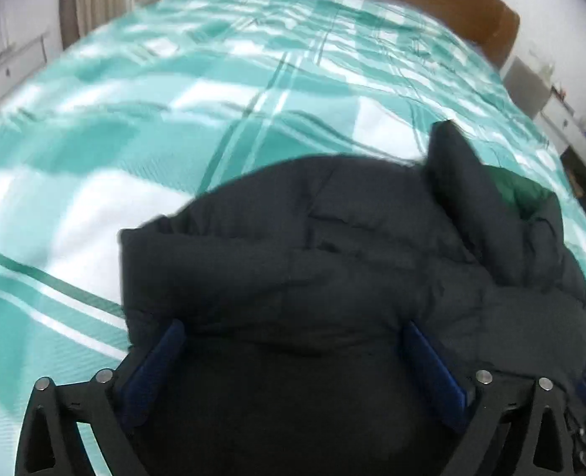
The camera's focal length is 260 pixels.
1. Work out how far pixel (x=166, y=238) is from the camera's viewpoint. Answer in cm. A rough figure will do.
Approx. 10 cm.
2. what depth is pixel (x=288, y=240) at
Answer in cm. A rough figure will do.
Approx. 12 cm.
3. Straight-line distance, pixel (x=123, y=288) to pixel (x=342, y=347)? Answer in cm. A rough figure will do.
Approx. 10 cm.
4. At what distance from the camera does pixel (x=422, y=412) appear? Answer in cm. A rough figure will do.
Approx. 8 cm.
5. Does pixel (x=342, y=347) or pixel (x=186, y=183) sit farther from the camera?
Pixel (x=186, y=183).
6. What depth does the camera see pixel (x=123, y=288) at? Answer in cm. A rough figure will do.
Approx. 10 cm.
7. Could you work out the distance between pixel (x=186, y=183) and pixel (x=246, y=68)? Answer in cm. A rough figure will do.
Approx. 22 cm.
